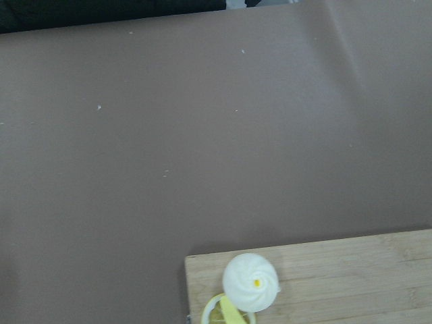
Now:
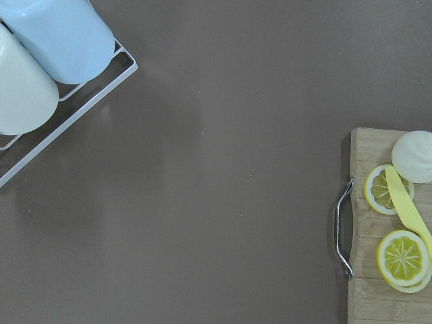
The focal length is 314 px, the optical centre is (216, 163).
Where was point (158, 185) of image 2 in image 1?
out of view
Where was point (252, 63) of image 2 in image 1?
[73, 201]
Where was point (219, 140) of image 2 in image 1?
[39, 296]
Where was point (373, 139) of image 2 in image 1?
[205, 266]
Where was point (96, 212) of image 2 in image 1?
out of view
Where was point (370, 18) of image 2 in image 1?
[195, 133]
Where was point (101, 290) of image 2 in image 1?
out of view
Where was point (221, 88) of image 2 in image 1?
[39, 236]
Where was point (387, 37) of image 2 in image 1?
[214, 150]
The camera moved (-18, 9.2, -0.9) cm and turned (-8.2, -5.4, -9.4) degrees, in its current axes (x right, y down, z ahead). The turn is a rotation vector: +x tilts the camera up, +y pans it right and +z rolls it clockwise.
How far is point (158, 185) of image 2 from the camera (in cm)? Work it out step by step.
Same point in image 1: out of view, so can't triangulate
Depth ≈ 37.3 cm
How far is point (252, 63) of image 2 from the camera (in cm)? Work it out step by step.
Same point in image 1: (73, 201)
Lens distortion: small
Corrected for the turn = (73, 201) rotated by (8.2, 5.4, 9.4) degrees = (107, 135)
Parallax in x = 107 − 252 = -145 px
Pixels from centre = 107 − 216 = -109 px
Depth = (focal length × move right − pixels from centre × move ahead) / parallax = (314 × (-18) − (-109) × (-0.9)) / (-145) = (-5652 − 98.1) / (-145) = -5750.1 / (-145) = 39.7 cm
